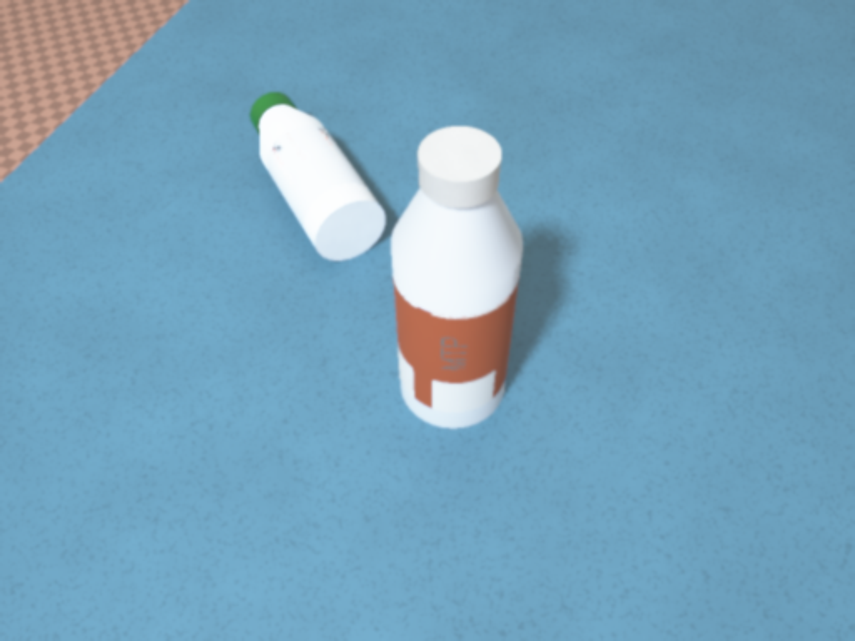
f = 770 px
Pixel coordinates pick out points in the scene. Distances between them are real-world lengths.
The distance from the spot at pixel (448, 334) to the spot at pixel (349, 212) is 13.3 cm.
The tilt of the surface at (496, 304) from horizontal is 90 degrees.
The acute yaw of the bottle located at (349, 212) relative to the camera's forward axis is 28 degrees.
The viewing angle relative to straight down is 38 degrees.
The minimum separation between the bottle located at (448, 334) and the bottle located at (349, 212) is 7.7 cm.
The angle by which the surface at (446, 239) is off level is 65 degrees.
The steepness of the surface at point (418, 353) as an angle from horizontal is 90 degrees.
